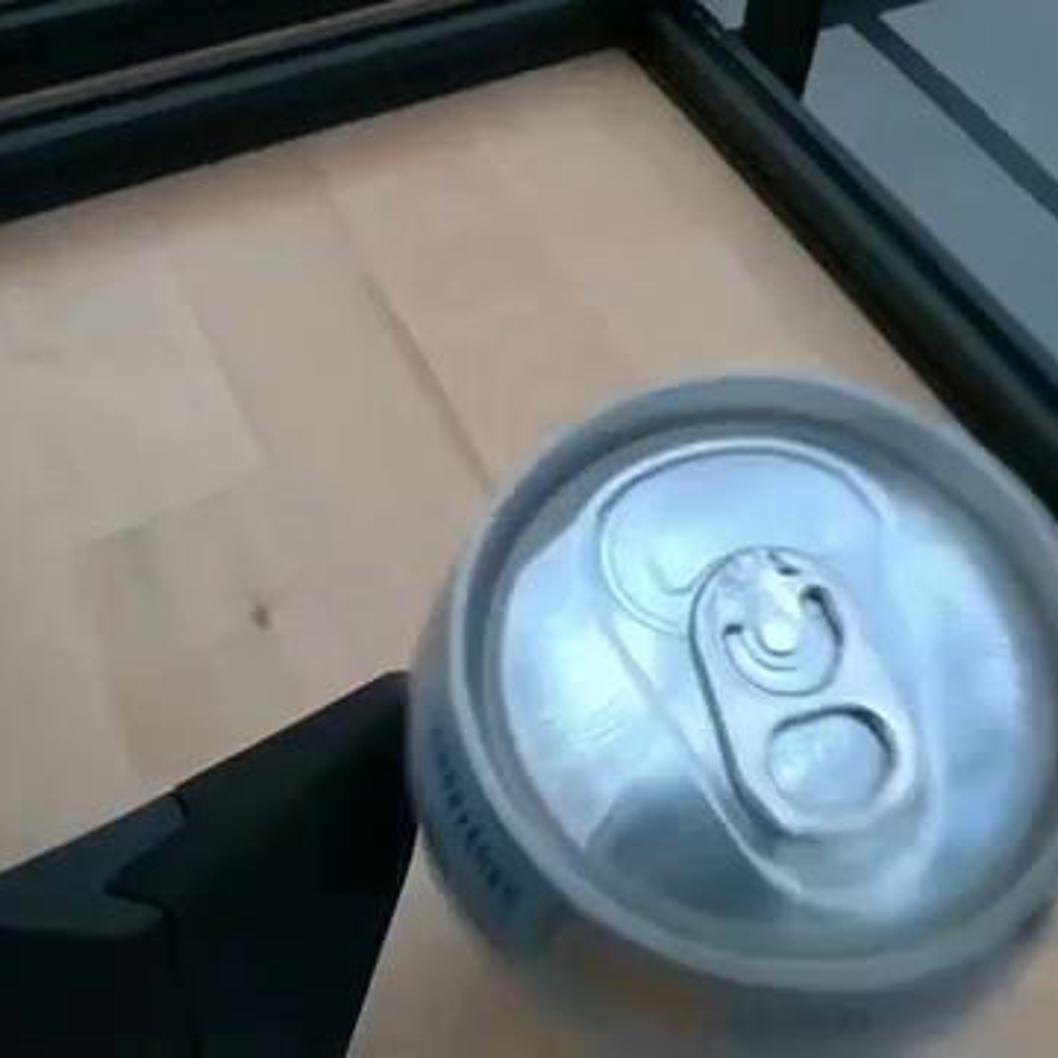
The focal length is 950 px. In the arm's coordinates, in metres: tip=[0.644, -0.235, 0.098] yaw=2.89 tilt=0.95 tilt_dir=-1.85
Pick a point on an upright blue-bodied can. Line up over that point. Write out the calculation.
Upright blue-bodied can: pixel (765, 700)
Going straight down, the gripper lands at: (728, 694)
Gap right in the image ~ -0.001 m
Gap up in the image ~ -0.013 m
Image right, in the arm's axes = (cos(yaw), sin(yaw)) = (cos(2.89), sin(2.89)) = (-0.969, 0.249)
Image up, in the arm's axes = (-sin(yaw), cos(yaw)) = (-0.249, -0.969)
Move = gap right * image right + gap up * image up = -0.001 * (-0.969, 0.249) + (-0.013) * (-0.249, -0.969) = (0.004, 0.012) m
Target = tip + move = (0.644, -0.235) + (0.004, 0.012) = (0.648, -0.223) m
Length of the move = sqrt(0.004**2 + 0.012**2) = 0.013 m
Already lined up (within 0.02 m)? 0.013 < 0.02, so yes
